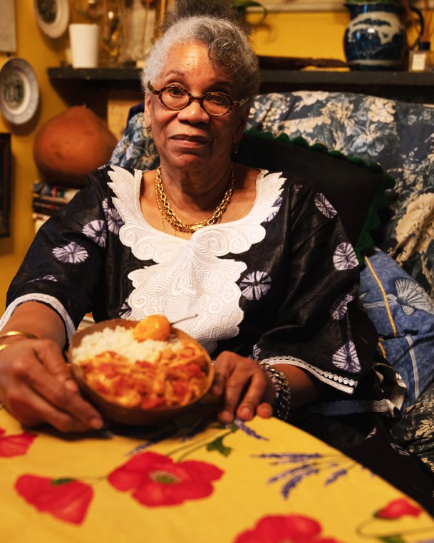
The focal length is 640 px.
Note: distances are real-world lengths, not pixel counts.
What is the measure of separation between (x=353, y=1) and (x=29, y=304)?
6.15ft

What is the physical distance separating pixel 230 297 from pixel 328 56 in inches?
69.5

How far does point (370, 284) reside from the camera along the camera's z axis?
67.1 inches

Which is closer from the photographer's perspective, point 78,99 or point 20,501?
point 20,501

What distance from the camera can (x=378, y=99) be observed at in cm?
199

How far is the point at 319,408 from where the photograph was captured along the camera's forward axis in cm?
134

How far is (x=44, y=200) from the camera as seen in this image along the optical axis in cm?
305

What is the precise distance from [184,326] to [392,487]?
68cm

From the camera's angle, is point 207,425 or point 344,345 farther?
point 344,345

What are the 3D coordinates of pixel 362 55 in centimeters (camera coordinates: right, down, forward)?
(56, -83, 241)

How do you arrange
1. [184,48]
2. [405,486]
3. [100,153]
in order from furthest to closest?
[100,153] → [184,48] → [405,486]

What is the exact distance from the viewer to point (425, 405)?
4.99 feet

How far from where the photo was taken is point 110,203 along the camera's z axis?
148 cm

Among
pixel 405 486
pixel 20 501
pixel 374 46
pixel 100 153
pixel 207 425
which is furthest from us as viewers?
pixel 100 153

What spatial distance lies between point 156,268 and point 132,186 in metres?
0.24

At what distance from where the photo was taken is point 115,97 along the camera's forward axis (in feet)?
10.4

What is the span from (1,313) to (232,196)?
1866 mm

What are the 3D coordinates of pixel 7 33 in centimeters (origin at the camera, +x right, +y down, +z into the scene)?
(-94, -107, 282)

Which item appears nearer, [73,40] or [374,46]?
[374,46]

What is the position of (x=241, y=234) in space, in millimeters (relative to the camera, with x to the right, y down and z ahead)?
(55, -85, 1448)

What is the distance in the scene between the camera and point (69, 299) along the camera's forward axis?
1321 millimetres

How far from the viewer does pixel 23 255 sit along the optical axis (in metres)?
3.11

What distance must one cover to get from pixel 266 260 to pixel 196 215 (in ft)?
0.70
